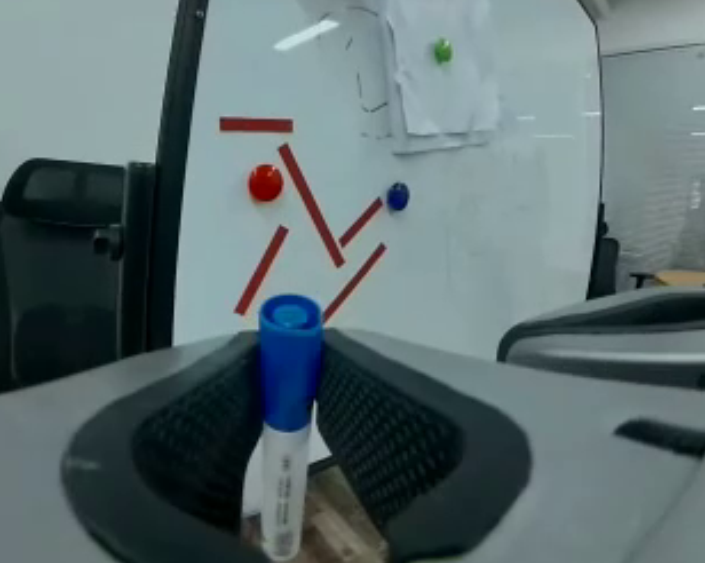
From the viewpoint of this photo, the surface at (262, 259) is 0.278 meters away.
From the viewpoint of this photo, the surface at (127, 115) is 0.790 meters away.
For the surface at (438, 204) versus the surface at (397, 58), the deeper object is the surface at (438, 204).
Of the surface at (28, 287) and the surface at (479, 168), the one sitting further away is the surface at (28, 287).
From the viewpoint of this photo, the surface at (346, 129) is 0.293 meters away.
